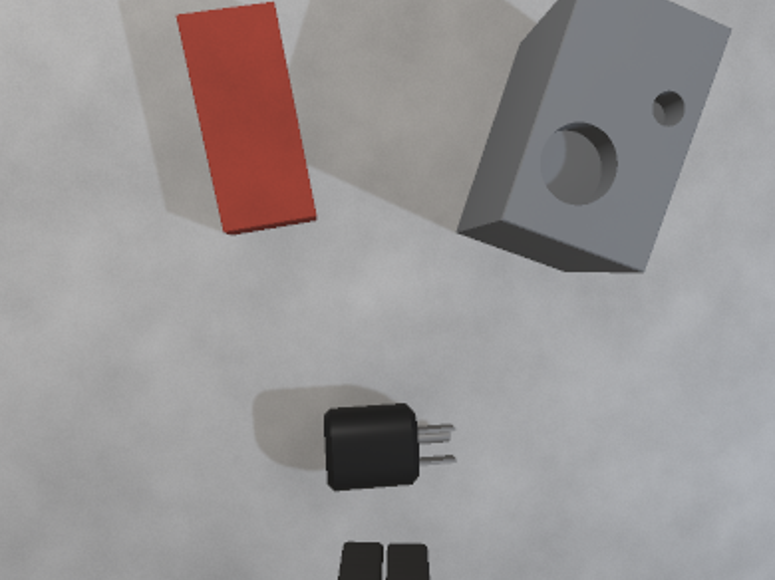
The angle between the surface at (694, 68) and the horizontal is 0°.
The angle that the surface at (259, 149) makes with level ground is 0°.
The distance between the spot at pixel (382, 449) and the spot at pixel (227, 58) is 6 in.
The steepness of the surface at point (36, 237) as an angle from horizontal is 0°.
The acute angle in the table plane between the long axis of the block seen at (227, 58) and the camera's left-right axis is 79°.
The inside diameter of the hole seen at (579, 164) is 1 in.
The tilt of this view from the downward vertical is 6°.
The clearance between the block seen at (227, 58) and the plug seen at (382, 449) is 3 in.
